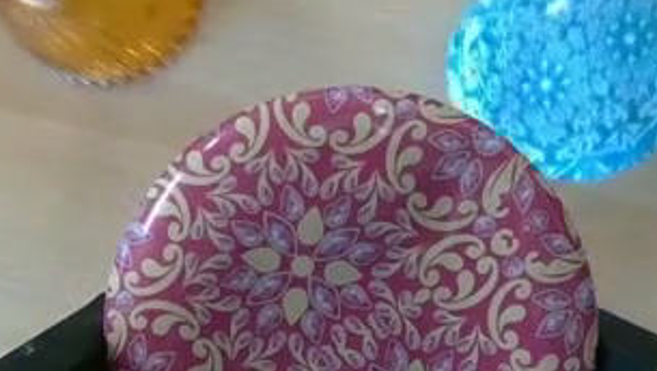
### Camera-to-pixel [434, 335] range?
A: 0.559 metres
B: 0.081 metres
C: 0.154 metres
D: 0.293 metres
B

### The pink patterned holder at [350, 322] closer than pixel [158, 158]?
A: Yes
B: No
A

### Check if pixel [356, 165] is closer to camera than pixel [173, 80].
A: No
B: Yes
B

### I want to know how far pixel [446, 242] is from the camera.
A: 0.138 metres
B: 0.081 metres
B

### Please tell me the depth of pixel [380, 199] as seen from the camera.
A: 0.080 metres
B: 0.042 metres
A

